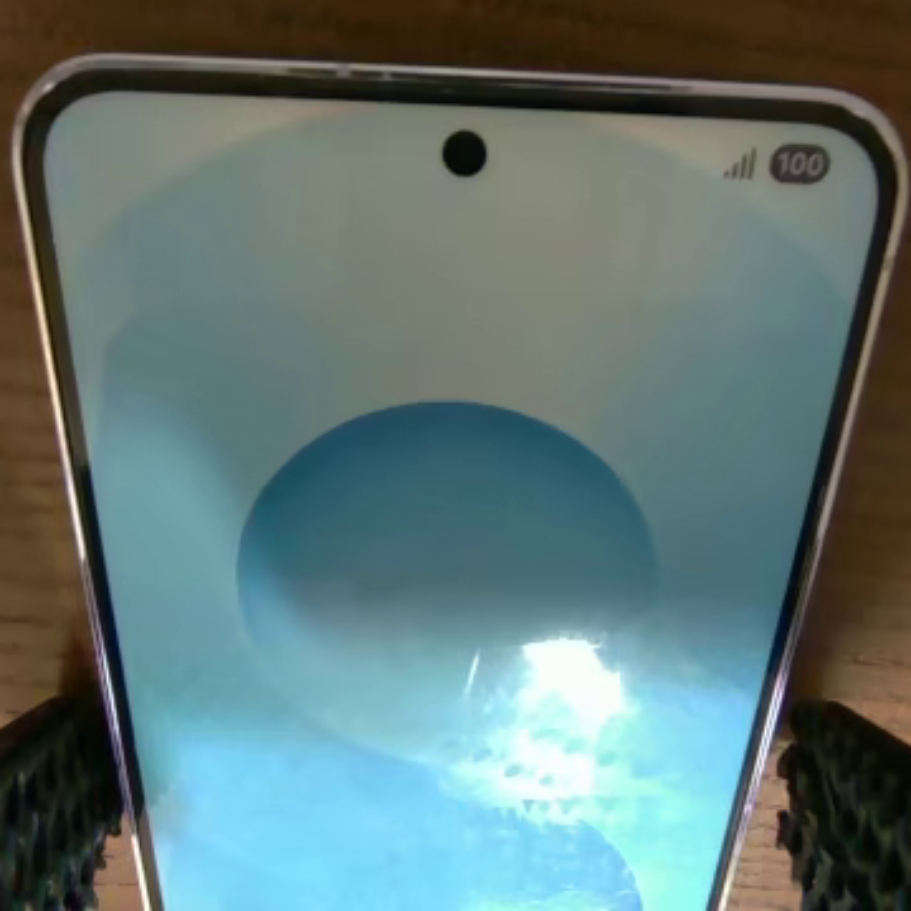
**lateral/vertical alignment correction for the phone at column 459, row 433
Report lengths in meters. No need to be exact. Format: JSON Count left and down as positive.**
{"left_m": 0.00, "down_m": -0.04}

